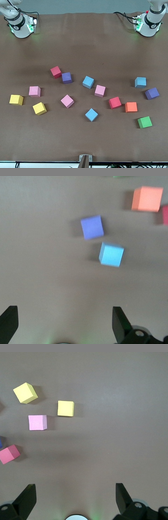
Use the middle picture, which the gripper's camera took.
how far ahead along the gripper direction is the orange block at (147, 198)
Estimated 316 mm.
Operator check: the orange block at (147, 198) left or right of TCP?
Right, no doubt.
